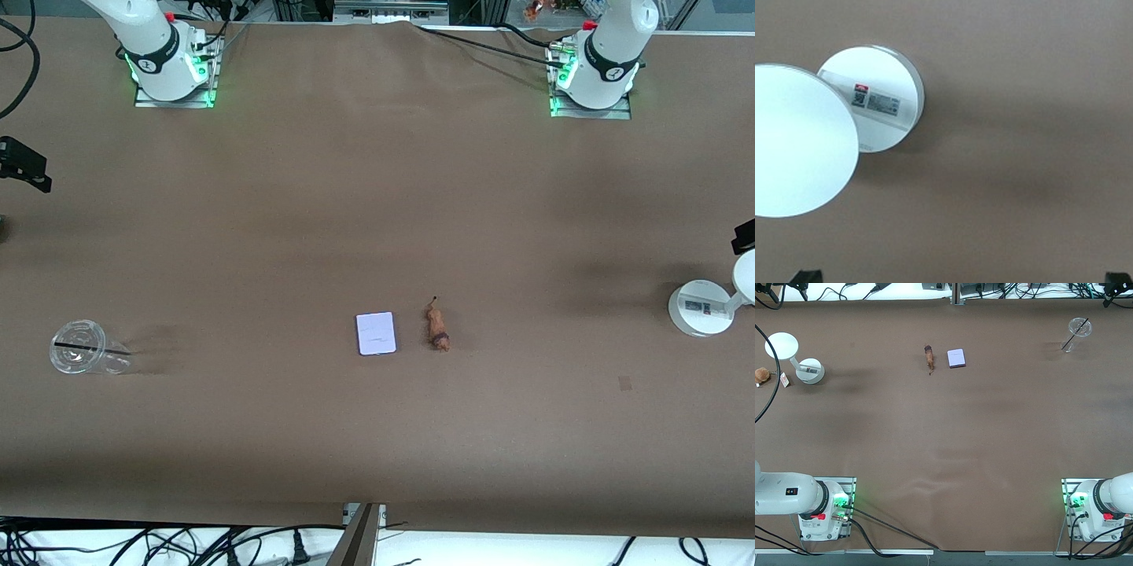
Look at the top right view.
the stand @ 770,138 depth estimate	36 centimeters
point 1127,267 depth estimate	57 centimeters
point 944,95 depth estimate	55 centimeters
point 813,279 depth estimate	15 centimeters
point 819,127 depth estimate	35 centimeters
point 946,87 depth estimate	54 centimeters
